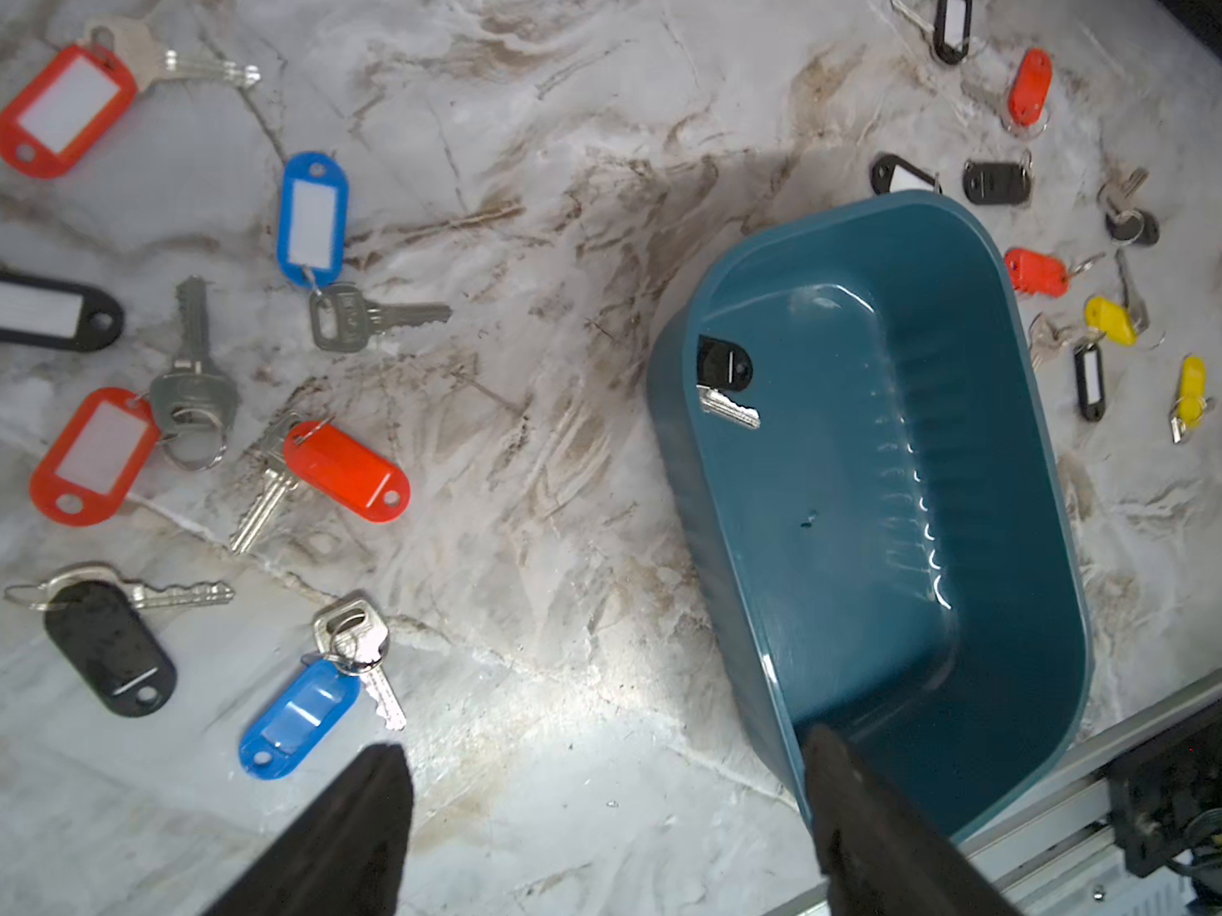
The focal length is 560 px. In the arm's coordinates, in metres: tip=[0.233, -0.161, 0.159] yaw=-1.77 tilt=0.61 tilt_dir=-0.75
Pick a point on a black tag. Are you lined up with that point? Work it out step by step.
Black tag: pixel (725, 373)
Spot straight below the gripper: (487, 594)
Offset right in the image ~ 0.107 m
Offset up in the image ~ 0.091 m
Image right, in the arm's axes = (cos(yaw), sin(yaw)) = (cos(-1.77), sin(-1.77)) = (-0.198, -0.980)
Image up, in the arm's axes = (-sin(yaw), cos(yaw)) = (0.980, -0.198)
Move = offset right * image right + offset up * image up = 0.107 * (-0.198, -0.980) + 0.091 * (0.980, -0.198) = (0.068, -0.123) m
Goal = tip + move = (0.233, -0.161) + (0.068, -0.123) = (0.301, -0.284) m
Distance to move = sqrt(0.068**2 + (-0.123)**2) = 0.141 m
Lined up (within 0.02 m)? 0.141 >= 0.02, so no
